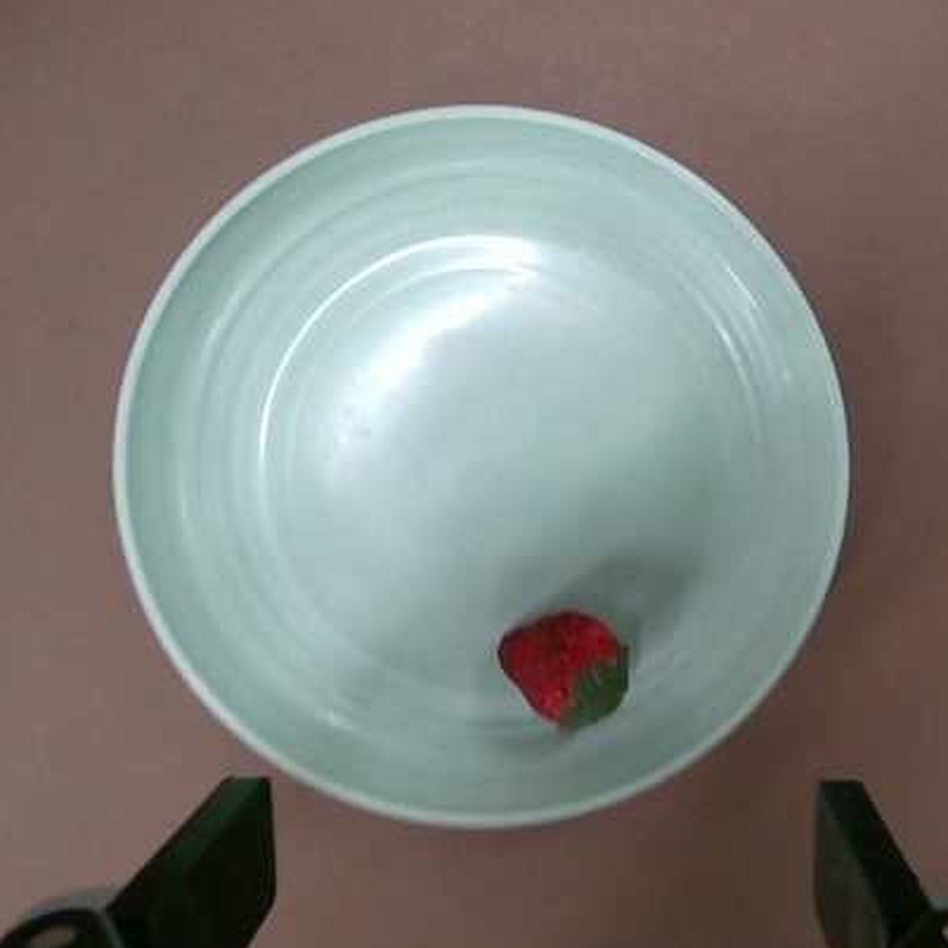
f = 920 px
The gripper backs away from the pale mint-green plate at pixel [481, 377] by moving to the right.
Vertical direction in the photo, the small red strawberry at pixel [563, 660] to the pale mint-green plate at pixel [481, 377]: up.
